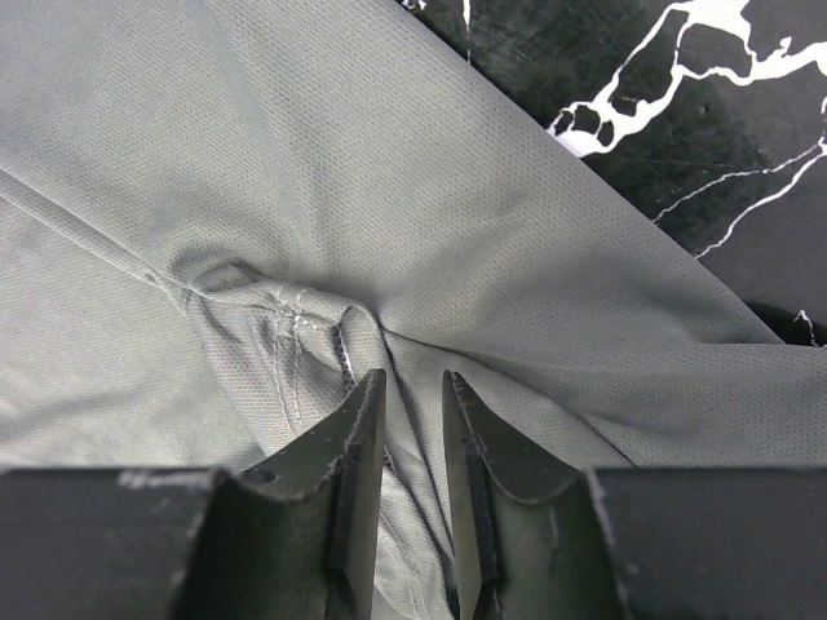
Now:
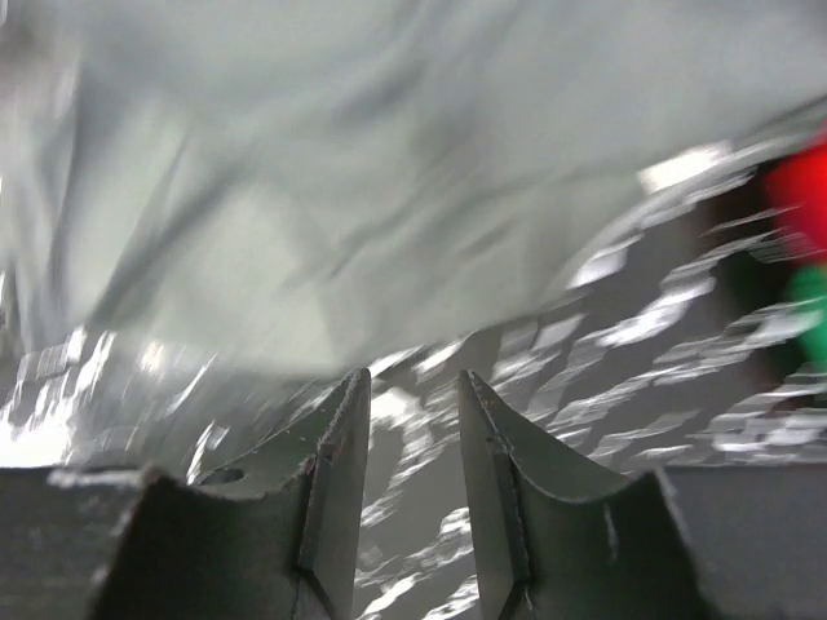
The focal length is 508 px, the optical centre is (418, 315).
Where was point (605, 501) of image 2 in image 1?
on the gripper
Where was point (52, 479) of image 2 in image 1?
on the gripper
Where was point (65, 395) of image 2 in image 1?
out of view
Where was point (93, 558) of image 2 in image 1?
on the gripper
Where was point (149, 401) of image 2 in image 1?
out of view
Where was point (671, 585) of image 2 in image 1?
on the gripper
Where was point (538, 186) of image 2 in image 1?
hidden
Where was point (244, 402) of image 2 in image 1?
out of view
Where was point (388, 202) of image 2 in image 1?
hidden
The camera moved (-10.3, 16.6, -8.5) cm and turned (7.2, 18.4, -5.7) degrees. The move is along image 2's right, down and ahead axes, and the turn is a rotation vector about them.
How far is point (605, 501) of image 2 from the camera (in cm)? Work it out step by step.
In image 1: it moves with the camera, so can't triangulate
Depth ≈ 4.2 cm
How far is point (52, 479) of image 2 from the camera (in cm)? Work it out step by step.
In image 1: it moves with the camera, so can't triangulate
Depth ≈ 3.4 cm
